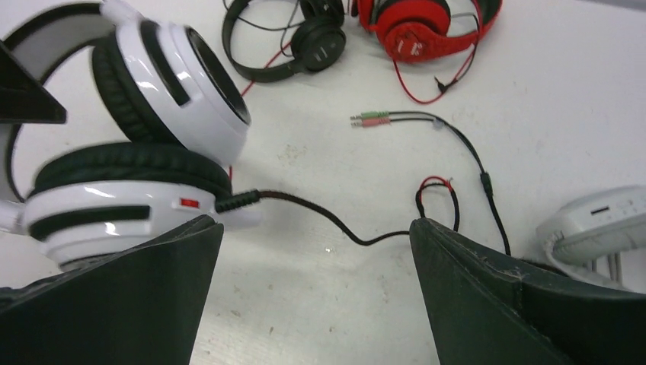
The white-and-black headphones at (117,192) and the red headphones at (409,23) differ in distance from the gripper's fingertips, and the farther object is the red headphones.
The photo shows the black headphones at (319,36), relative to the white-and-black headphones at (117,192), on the right.
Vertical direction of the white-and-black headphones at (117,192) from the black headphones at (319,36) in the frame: down
